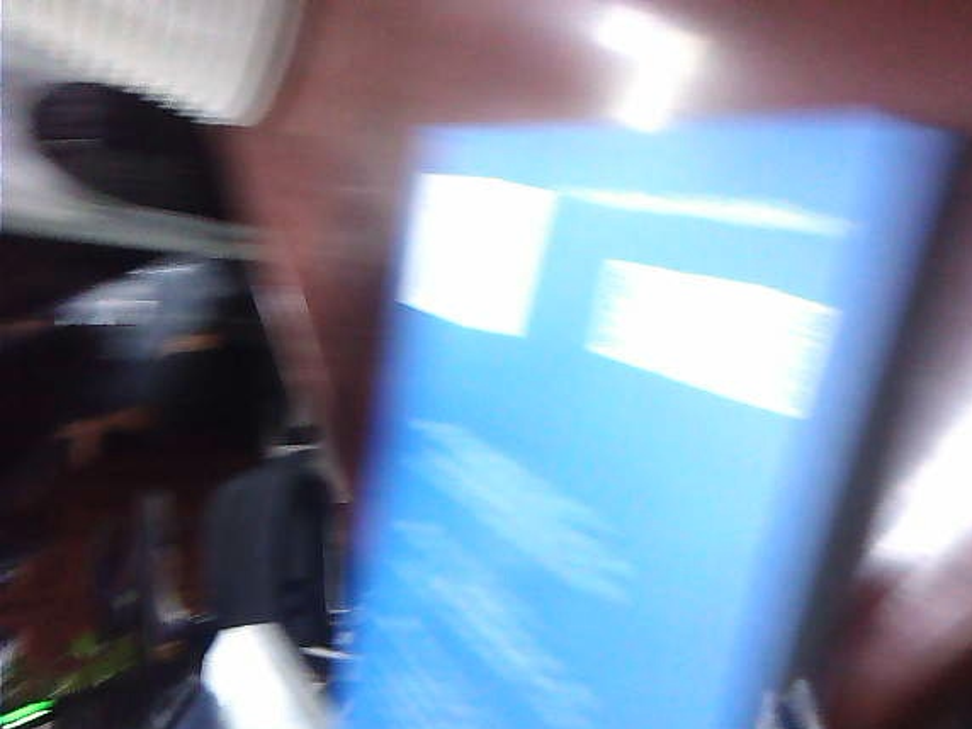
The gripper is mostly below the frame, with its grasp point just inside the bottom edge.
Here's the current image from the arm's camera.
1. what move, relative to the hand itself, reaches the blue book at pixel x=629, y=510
Right 25 mm, up 0 mm, forward 54 mm.
